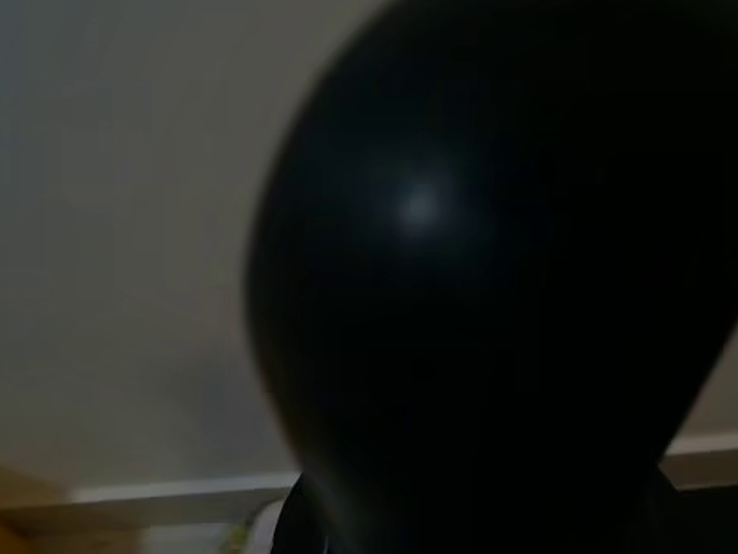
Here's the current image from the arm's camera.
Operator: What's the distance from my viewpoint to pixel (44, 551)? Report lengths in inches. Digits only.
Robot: 34.9
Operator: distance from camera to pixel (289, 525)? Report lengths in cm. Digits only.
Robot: 9.7
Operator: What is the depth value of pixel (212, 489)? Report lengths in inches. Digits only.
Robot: 31.8
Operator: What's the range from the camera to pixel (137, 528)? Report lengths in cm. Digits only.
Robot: 87.0
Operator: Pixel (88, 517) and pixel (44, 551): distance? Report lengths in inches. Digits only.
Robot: 3.4
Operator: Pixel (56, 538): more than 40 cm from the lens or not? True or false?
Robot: true
